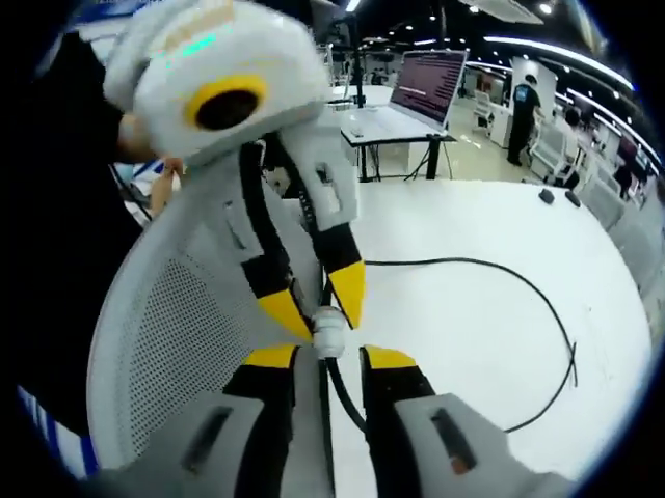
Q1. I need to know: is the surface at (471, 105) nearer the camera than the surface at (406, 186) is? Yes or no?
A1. no

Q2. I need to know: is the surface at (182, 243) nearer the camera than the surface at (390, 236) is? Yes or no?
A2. yes

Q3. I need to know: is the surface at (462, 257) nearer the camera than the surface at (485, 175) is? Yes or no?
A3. yes

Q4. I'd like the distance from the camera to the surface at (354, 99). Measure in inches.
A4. ~44.1 in

